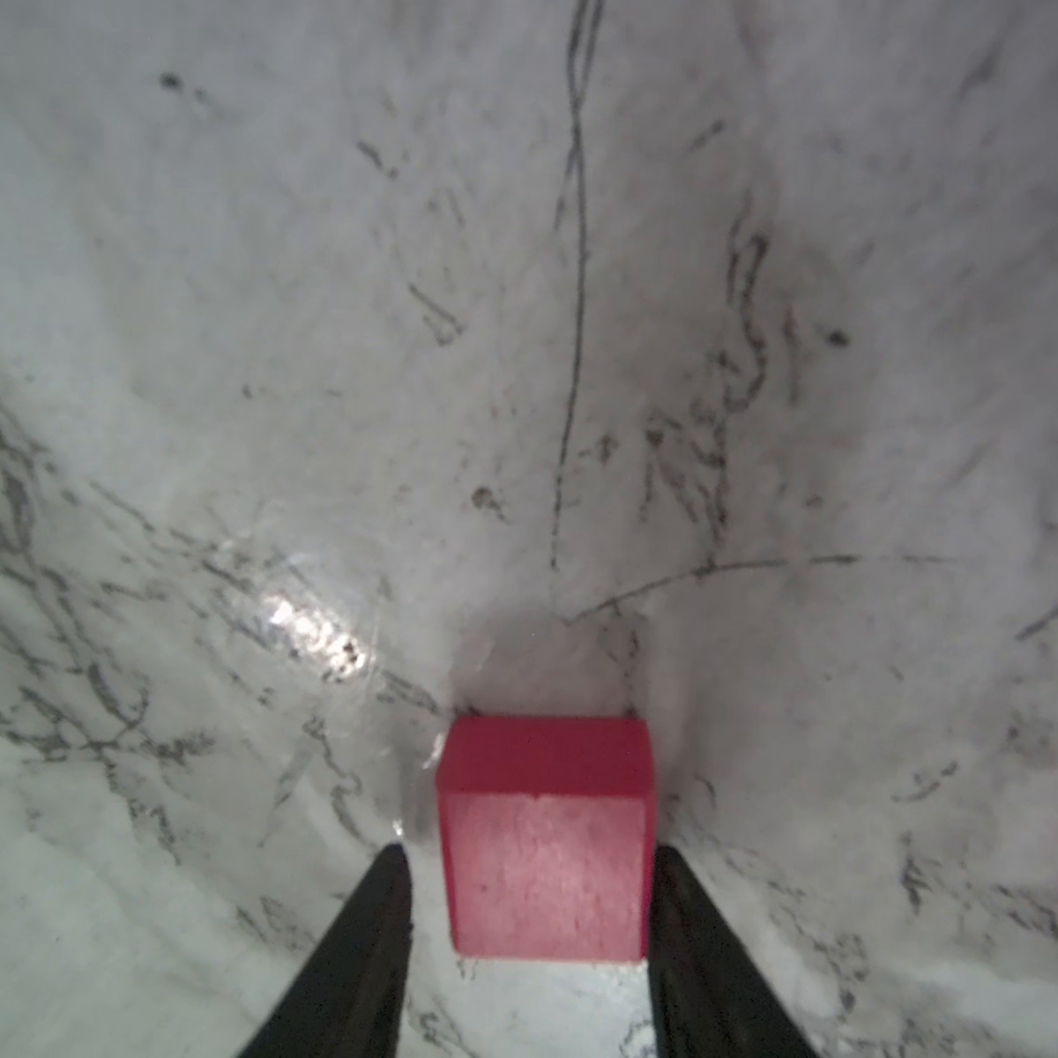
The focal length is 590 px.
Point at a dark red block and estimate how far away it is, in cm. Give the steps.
Location: (542, 784)
Opposite edges: (442, 837), (655, 840)
Size in the image = sqrt((655 - 442)^2 + (840 - 837)^2) = 213 px
Actual size: about 2.9 cm
Distance = focal length * actual size / size in the image = 590 * 2.9 / 213 = 8.0 cm
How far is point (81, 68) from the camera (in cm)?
6.5
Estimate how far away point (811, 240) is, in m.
0.066
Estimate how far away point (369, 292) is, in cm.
7.1
